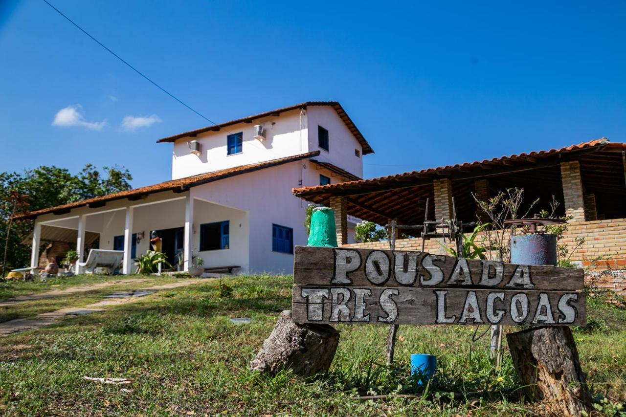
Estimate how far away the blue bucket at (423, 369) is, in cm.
462.1
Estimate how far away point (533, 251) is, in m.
4.438
